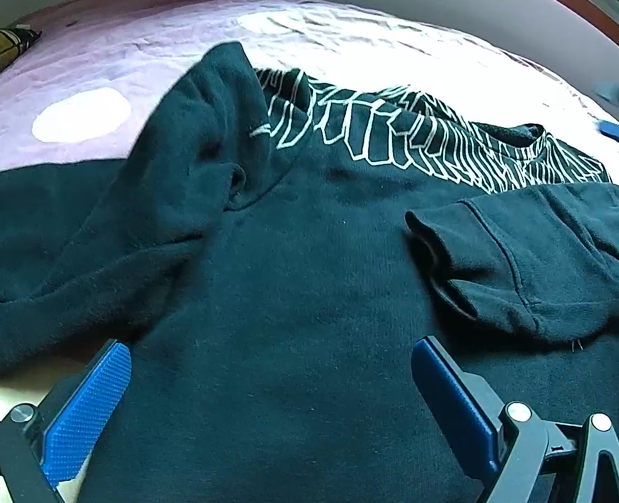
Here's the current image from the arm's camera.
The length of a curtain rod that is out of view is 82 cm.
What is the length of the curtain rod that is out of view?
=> The length of the curtain rod is 82 cm.
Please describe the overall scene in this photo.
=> A dark sweatshirt with a white line pattern near its neckline lies spread out on a light, purplish and white fabric surface. Its sleeves are partly folded, with one lying across the front of the garment. Two gripper fingers with blue pads are visible at the bottom of the view.
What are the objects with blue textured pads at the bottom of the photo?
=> They are the fingers of a gripper.
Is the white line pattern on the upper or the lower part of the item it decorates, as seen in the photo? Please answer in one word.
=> Upper.
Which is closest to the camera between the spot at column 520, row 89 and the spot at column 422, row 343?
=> the spot at column 422, row 343
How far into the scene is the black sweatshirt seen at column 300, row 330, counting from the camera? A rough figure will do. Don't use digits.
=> six inches
